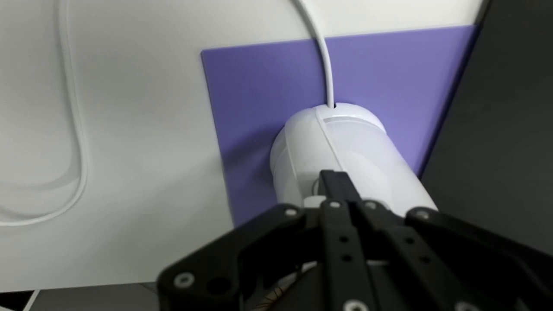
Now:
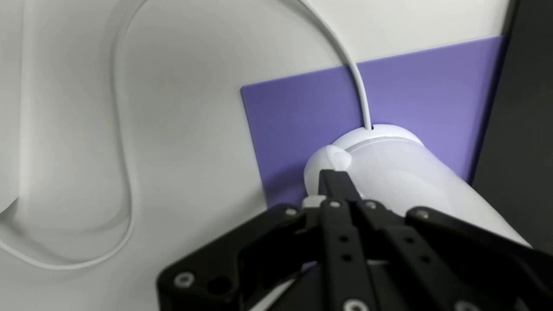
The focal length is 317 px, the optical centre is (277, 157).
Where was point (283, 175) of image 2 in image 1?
[243, 146]
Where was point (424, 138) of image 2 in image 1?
[385, 122]
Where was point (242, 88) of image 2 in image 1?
[202, 52]
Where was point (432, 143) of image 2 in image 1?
[393, 126]
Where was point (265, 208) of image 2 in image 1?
[222, 178]
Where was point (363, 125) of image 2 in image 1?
[326, 102]
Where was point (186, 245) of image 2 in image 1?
[141, 207]
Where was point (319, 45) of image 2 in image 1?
[287, 14]
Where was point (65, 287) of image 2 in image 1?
[13, 239]
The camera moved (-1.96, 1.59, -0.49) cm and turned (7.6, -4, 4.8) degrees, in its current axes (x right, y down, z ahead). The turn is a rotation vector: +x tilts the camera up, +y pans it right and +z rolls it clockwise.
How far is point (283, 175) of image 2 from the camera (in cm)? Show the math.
In image 1: (243, 146)
Lens distortion: small
With the camera's turn undone = (243, 146) rotated by (-7.6, 4, -4.8) degrees = (266, 190)
Shift in x = 266 − 283 = -17 px
Pixels from centre = 266 − 277 = -11 px
Depth = (focal length × move right − pixels from centre × move ahead) / shift = (317 × (-1.96) − (-11) × (-0.49)) / (-17) = (-621.32 − 5.39) / (-17) = -626.71 / (-17) = 36.9 cm
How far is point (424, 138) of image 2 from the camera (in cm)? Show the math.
In image 1: (385, 122)
Lens distortion: small
With the camera's turn undone = (385, 122) rotated by (-7.6, 4, -4.8) degrees = (408, 154)
Shift in x = 408 − 424 = -16 px
Pixels from centre = 408 − 277 = 131 px
Depth = (focal length × move right − pixels from centre × move ahead) / shift = (317 × (-1.96) − 131 × (-0.49)) / (-16) = (-621.32 − (-64.19)) / (-16) = -557.13 / (-16) = 34.8 cm
